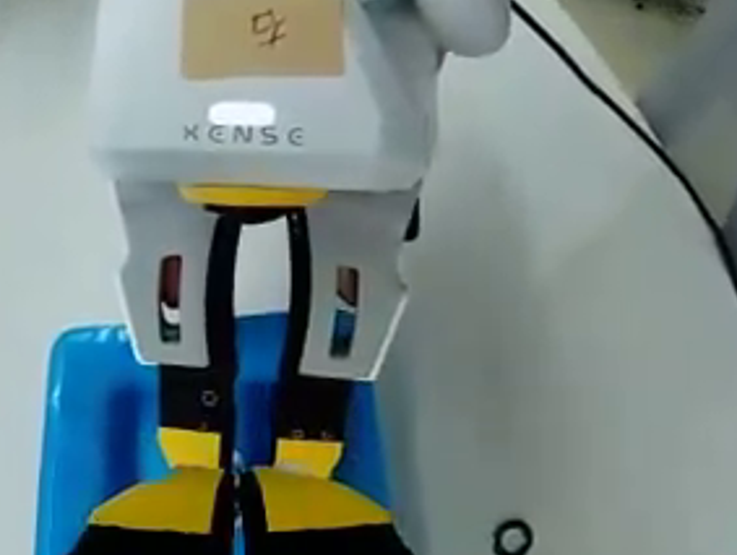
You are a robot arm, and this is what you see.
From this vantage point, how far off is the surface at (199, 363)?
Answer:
~16.0 cm
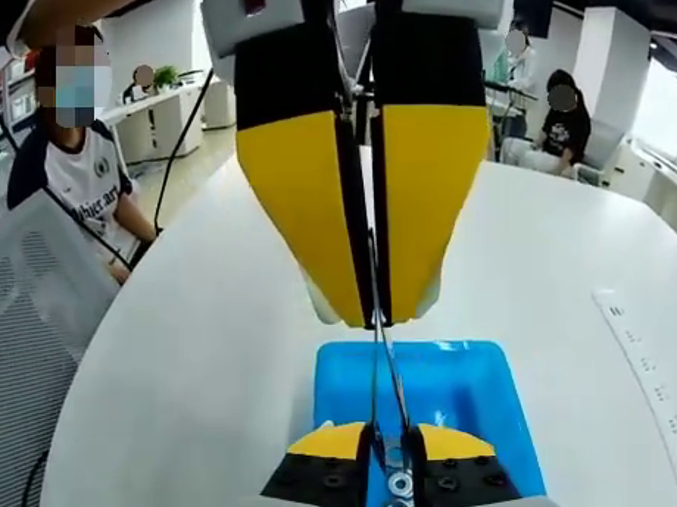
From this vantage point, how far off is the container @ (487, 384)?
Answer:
~18.0 cm
